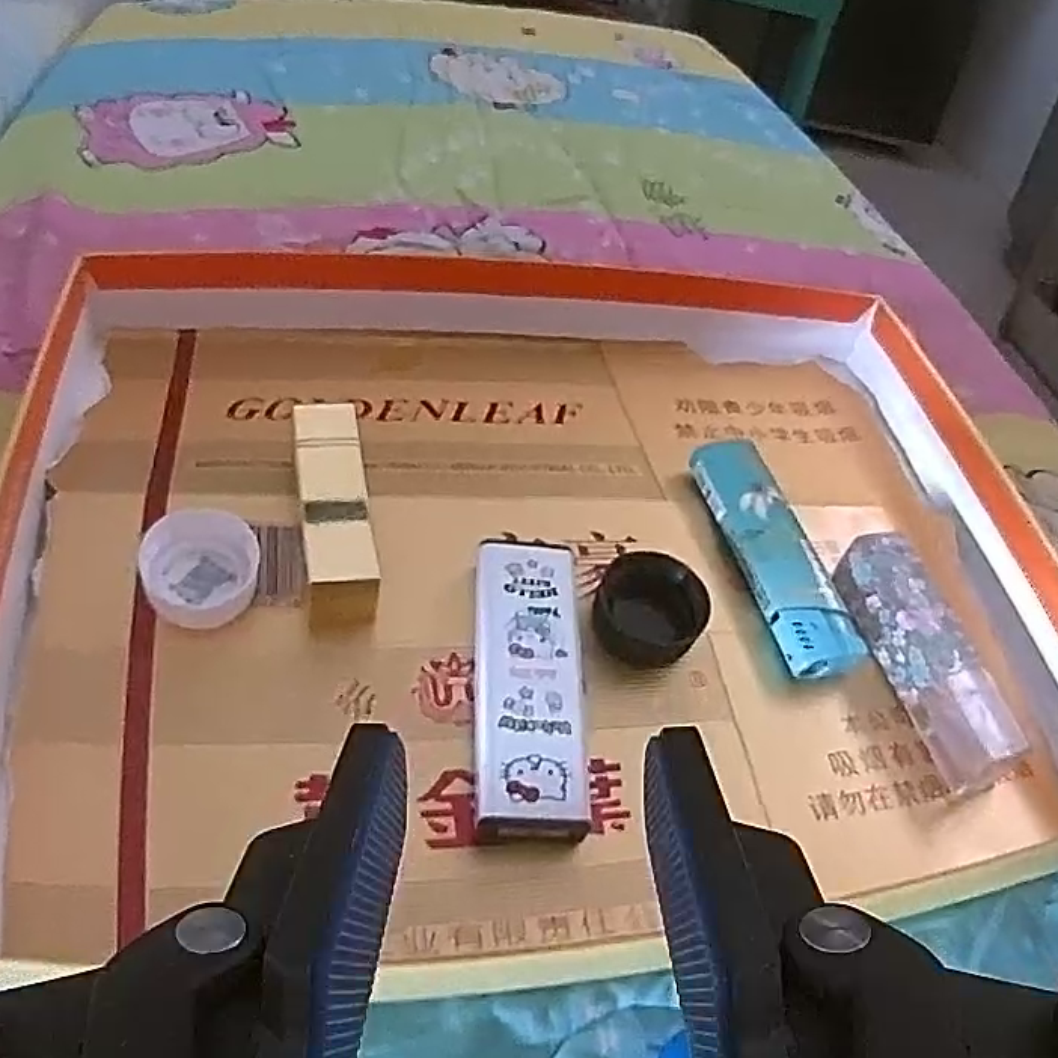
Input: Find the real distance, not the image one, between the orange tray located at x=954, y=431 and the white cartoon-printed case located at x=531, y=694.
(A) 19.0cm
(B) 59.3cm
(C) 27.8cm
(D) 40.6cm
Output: A
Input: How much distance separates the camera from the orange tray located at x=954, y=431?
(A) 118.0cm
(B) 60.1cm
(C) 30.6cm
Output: C
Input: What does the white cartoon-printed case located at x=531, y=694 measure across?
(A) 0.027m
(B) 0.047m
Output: A
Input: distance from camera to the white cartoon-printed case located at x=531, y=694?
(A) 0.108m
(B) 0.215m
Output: B
